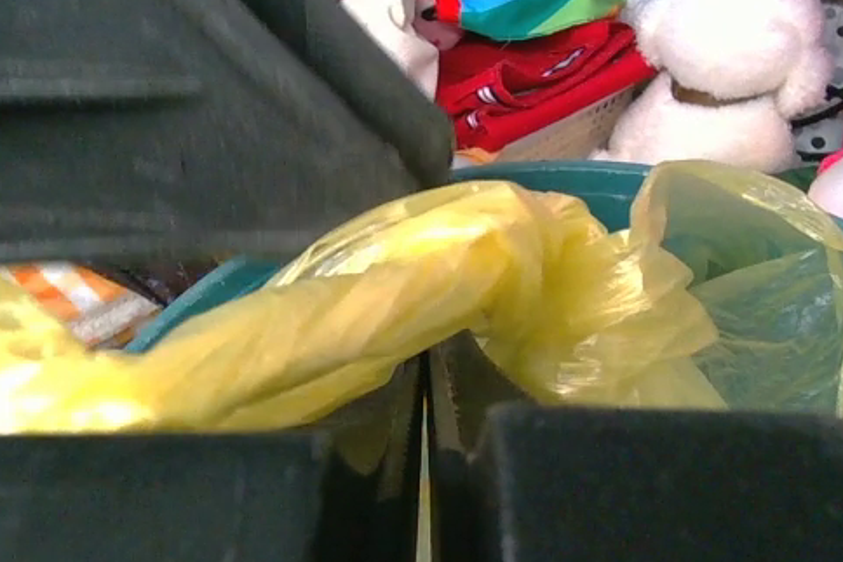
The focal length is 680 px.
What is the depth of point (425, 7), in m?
0.606
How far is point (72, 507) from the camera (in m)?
0.032
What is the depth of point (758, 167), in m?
0.563
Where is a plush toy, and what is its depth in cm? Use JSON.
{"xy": [730, 39], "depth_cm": 48.9}
